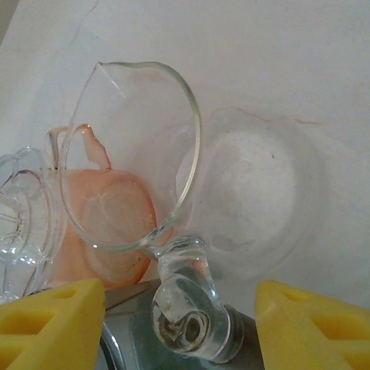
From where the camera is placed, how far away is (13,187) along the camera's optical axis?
18.7 cm

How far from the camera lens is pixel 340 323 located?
2.83 inches

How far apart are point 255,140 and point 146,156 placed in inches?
3.69

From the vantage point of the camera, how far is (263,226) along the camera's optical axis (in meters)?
0.19

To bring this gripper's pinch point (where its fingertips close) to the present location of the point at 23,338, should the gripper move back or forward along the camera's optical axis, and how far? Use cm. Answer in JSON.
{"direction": "back", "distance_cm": 3.5}

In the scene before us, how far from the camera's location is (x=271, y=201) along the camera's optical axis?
192 millimetres

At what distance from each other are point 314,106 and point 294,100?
1.3 cm

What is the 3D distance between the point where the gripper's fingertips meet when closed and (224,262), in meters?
0.11

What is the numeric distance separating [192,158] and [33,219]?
11.6 centimetres

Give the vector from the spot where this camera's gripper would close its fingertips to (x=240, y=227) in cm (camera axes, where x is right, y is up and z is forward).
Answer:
(3.8, 0.5, 10.7)

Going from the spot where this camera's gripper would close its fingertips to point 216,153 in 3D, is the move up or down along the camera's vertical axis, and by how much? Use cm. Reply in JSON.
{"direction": "up", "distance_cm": 5.6}

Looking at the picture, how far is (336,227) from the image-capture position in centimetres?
17.0

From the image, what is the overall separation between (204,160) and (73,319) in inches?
6.59

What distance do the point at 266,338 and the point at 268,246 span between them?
0.356 ft

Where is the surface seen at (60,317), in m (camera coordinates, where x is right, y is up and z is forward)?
(-0.028, -0.030, 0.066)

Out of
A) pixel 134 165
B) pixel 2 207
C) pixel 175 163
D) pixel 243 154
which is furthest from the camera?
pixel 134 165

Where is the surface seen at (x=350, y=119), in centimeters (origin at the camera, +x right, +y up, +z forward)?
(9.4, 3.8, 17.5)

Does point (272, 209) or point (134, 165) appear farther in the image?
point (134, 165)

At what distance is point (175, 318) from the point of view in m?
0.10

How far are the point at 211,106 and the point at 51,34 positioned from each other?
0.867ft

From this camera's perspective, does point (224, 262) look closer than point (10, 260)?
No

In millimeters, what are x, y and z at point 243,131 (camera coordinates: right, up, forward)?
(40, 37, 209)

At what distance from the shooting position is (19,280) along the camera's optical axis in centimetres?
17.3

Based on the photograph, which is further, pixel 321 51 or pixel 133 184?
pixel 133 184

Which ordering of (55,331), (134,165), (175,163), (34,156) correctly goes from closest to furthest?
(55,331) < (34,156) < (175,163) < (134,165)

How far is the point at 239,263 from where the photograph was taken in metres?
0.20

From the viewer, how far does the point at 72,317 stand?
6.7 centimetres
